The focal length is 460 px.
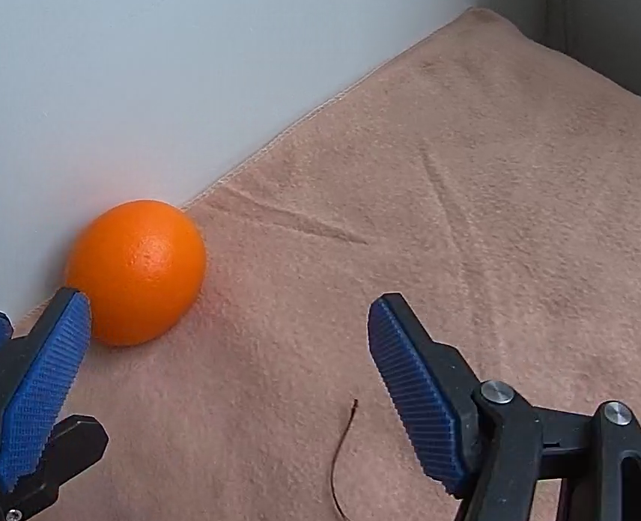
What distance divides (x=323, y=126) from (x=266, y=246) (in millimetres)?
83

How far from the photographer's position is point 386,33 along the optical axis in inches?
10.66

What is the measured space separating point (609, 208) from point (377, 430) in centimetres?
15.7

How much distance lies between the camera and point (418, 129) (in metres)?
0.259

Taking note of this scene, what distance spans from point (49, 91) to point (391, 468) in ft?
0.702

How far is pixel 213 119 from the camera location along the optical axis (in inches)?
9.15

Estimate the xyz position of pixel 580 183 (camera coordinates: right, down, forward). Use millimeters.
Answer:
(141, -33, 217)

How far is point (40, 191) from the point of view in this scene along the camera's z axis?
0.634 ft

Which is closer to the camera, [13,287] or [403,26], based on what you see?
[13,287]

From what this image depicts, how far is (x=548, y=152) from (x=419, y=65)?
10.8 centimetres

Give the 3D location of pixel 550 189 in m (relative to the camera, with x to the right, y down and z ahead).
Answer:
(0.122, -0.031, 0.220)

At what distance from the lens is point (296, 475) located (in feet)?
0.576

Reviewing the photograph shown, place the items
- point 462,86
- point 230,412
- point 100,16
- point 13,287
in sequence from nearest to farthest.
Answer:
1. point 100,16
2. point 230,412
3. point 13,287
4. point 462,86

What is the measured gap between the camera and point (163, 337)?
221 mm

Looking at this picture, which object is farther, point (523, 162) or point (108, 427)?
point (523, 162)

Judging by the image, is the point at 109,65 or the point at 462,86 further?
the point at 462,86

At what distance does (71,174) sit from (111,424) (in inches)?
4.96

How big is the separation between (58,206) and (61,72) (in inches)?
2.86

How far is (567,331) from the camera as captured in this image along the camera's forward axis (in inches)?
7.23

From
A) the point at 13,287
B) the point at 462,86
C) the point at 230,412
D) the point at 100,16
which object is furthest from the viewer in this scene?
the point at 462,86

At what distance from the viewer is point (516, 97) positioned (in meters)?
0.255

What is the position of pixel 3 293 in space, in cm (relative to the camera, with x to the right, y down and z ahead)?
(-17.5, 2.6, 21.6)

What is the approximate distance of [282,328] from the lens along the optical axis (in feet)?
0.698
